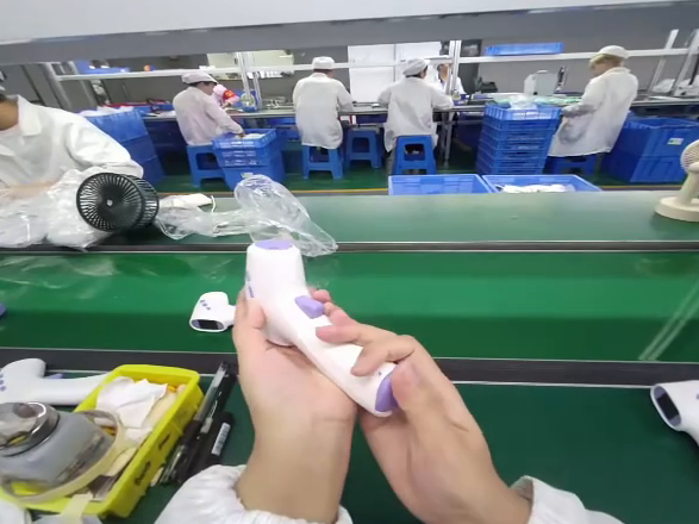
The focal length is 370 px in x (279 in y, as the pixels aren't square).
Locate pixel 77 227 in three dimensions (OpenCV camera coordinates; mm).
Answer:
(-579, -100, 792)

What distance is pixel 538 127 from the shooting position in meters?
2.964

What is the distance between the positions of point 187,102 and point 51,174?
231.6cm

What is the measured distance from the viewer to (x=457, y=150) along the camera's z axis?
4412 mm

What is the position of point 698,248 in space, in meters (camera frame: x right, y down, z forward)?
(0.687, -0.036, 0.726)

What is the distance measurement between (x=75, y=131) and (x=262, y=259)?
134.6 cm

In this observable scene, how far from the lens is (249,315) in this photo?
251mm

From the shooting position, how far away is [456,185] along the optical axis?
1.769 m

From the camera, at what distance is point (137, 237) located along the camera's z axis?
925 mm

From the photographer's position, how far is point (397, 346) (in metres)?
0.210

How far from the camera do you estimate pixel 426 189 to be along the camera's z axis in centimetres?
182.0

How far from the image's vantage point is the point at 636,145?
3317 millimetres

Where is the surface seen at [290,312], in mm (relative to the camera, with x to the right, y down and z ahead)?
(-38, 42, 247)

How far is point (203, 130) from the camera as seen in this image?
3.235 m
